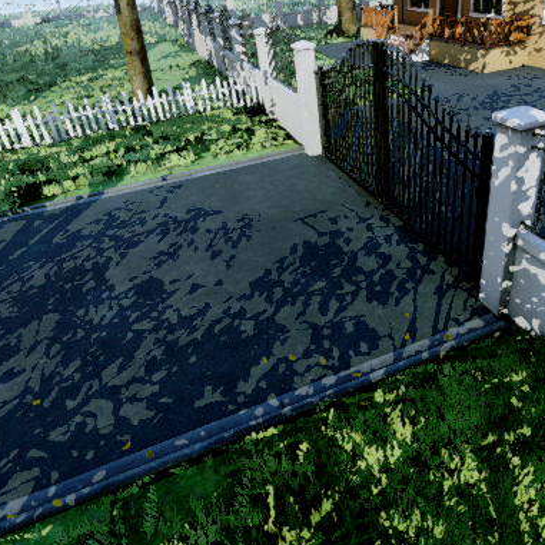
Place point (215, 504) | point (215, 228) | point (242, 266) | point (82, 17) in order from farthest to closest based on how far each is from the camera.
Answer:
point (82, 17) > point (215, 228) > point (242, 266) > point (215, 504)

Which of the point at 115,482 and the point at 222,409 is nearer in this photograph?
the point at 115,482

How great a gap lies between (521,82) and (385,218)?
1007 cm

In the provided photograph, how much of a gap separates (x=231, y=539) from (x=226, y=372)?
174 cm

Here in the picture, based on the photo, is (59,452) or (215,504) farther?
(59,452)

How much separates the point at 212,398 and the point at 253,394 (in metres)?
0.45

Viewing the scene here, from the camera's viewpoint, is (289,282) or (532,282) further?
(289,282)

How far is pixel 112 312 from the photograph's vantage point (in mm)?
6766

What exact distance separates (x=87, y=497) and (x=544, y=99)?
546 inches

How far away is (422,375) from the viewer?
16.7 feet

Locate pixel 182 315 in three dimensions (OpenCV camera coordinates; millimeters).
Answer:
(-1162, 523, 6479)

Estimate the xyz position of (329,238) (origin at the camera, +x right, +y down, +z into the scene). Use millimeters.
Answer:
(974, -598, 7482)

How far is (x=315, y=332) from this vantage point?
19.0 ft

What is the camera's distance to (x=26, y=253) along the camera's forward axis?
8.50m

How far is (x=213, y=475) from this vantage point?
14.5ft

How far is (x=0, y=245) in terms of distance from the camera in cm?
891

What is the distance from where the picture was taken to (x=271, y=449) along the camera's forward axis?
4.72m

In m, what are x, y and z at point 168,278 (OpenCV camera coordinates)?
(-1.53, 0.03, 7.24)

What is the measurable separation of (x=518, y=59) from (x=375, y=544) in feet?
56.4

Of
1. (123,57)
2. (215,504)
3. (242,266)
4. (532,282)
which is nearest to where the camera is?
(215,504)

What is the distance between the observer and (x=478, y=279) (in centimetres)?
609

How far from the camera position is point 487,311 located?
562cm

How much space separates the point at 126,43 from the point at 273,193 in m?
8.99
